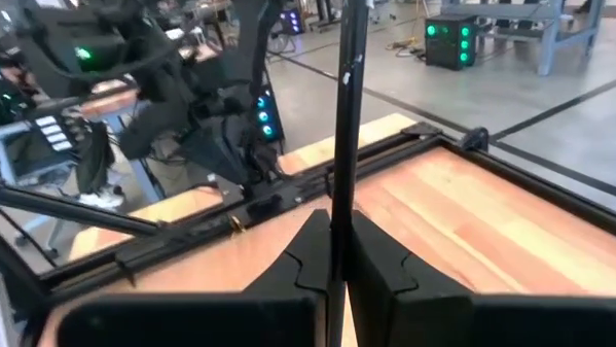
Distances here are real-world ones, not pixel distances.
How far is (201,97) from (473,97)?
2884 mm

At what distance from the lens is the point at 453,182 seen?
1.828 ft

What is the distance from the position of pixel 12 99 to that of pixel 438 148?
1976 mm

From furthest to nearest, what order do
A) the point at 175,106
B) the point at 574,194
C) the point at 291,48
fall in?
the point at 291,48
the point at 574,194
the point at 175,106

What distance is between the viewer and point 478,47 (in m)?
3.419

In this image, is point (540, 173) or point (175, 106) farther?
point (540, 173)

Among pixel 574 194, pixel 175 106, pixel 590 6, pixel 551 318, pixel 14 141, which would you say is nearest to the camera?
pixel 551 318

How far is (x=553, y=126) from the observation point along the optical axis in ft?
7.188

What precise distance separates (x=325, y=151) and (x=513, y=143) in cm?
189.4

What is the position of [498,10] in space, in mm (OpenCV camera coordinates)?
(1712, -1462, 2952)

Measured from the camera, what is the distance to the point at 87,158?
1959 mm

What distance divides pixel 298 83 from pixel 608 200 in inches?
120.81

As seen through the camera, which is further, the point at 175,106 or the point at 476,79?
the point at 476,79

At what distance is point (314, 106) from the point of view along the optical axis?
3.276 meters

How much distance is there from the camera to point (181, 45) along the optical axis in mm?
369

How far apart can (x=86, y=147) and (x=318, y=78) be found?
2.774 m

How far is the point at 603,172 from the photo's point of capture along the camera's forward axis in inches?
68.41

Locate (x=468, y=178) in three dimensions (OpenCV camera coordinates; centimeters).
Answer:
(26.8, 0.8, 55.7)

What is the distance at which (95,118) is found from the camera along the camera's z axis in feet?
5.002

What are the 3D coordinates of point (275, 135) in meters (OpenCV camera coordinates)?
(-0.268, -0.311, 2.719)

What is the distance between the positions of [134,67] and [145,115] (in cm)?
5.0

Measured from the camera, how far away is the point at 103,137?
6.043ft

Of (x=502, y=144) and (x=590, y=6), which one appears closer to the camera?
(x=502, y=144)
